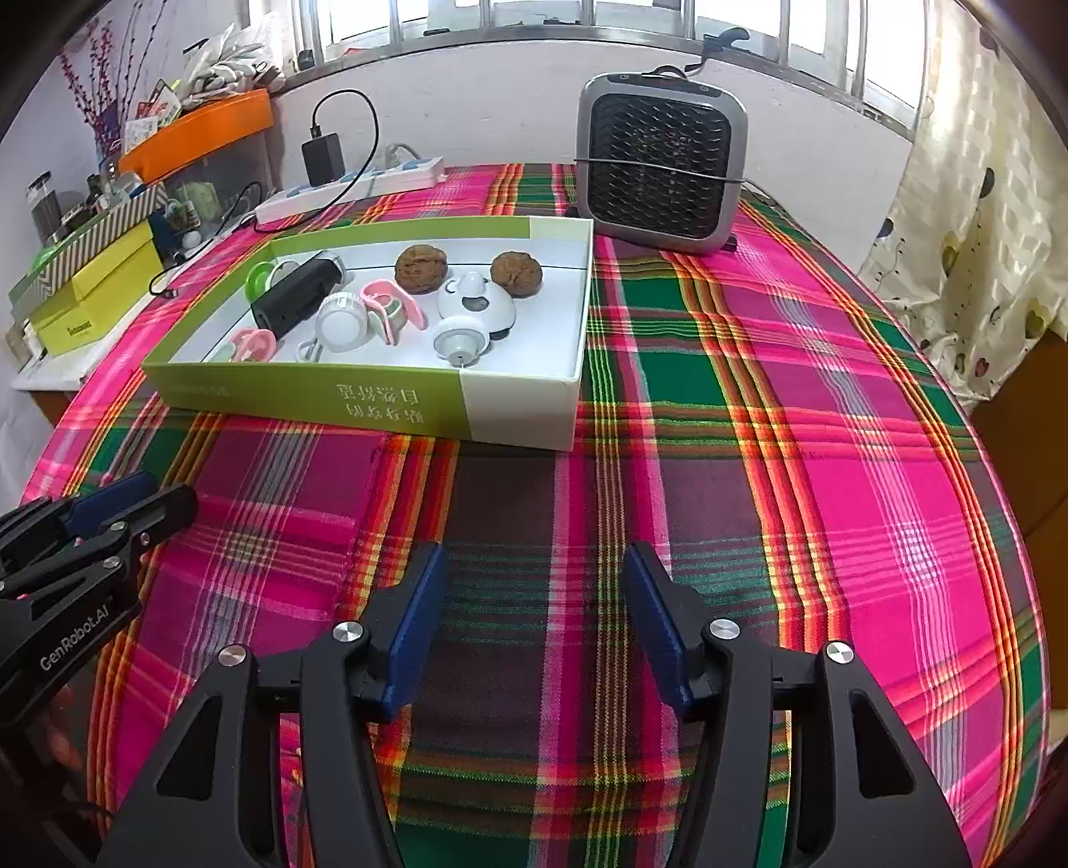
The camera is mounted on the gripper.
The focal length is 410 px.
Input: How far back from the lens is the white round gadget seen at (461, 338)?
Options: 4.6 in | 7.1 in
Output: 7.1 in
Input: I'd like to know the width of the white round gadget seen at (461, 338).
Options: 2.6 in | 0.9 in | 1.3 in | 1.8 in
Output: 0.9 in
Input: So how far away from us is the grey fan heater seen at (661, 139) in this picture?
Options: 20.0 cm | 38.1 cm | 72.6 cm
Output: 20.0 cm
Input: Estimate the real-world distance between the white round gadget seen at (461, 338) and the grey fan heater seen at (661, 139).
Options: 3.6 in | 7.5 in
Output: 7.5 in
